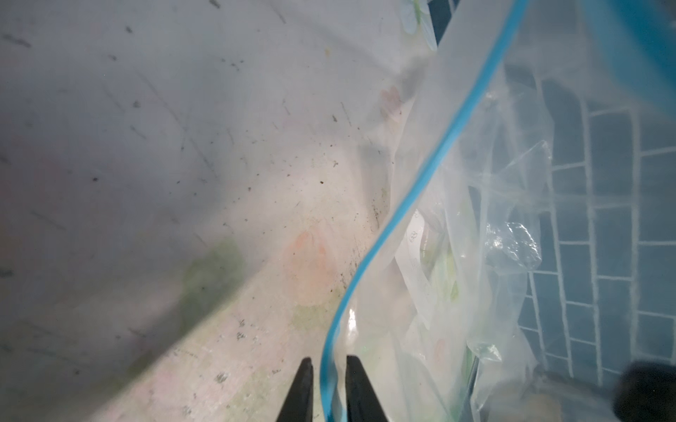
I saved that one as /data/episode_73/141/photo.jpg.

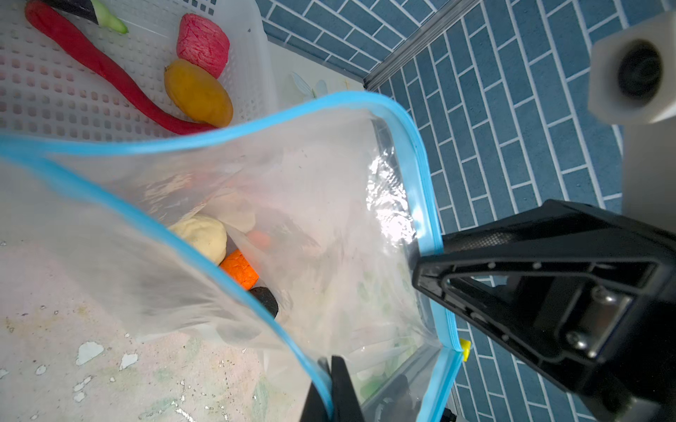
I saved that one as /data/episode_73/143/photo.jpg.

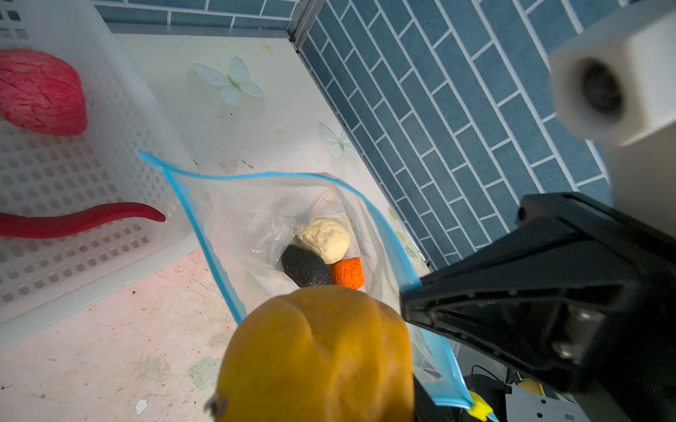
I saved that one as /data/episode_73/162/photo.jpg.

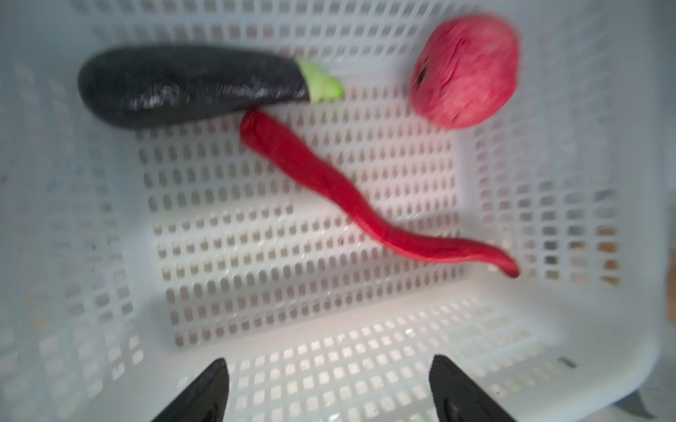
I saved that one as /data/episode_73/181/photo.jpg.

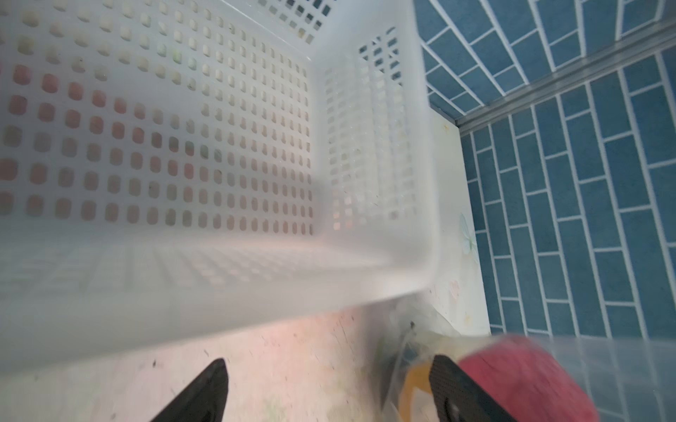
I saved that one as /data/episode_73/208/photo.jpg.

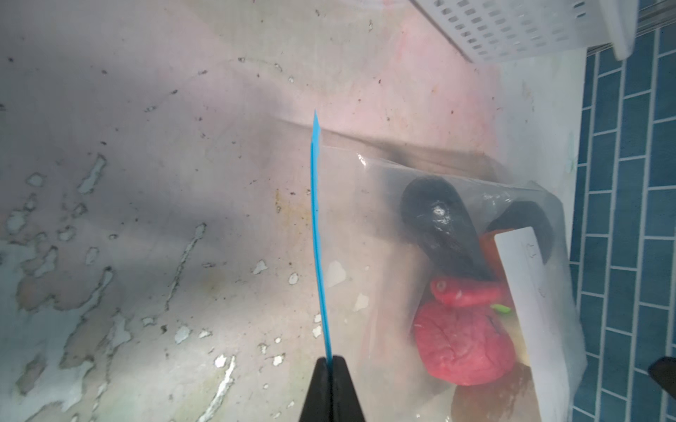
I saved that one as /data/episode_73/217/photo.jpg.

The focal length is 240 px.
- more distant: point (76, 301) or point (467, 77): point (467, 77)
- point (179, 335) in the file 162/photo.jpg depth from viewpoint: 27 centimetres
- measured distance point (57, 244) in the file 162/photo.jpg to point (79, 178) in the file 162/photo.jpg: 7 centimetres
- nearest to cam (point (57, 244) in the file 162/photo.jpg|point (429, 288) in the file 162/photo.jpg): point (429, 288) in the file 162/photo.jpg
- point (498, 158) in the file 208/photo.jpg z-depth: 57 centimetres
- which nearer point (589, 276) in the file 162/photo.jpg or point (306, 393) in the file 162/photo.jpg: point (306, 393) in the file 162/photo.jpg
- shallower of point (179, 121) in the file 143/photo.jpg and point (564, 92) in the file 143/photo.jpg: point (179, 121) in the file 143/photo.jpg
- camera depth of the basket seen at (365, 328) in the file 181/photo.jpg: 20 centimetres
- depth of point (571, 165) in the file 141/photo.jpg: 34 centimetres
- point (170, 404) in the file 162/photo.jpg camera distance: 25 centimetres
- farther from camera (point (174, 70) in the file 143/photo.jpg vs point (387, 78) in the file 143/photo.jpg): point (387, 78) in the file 143/photo.jpg
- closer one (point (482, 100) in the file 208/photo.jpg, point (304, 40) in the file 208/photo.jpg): point (304, 40) in the file 208/photo.jpg
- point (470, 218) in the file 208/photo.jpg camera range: 54 centimetres
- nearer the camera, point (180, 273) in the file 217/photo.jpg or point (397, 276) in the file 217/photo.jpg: point (180, 273) in the file 217/photo.jpg
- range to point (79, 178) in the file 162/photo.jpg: 26 centimetres
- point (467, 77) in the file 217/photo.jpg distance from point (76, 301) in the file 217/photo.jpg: 35 centimetres
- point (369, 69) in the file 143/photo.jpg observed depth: 71 centimetres
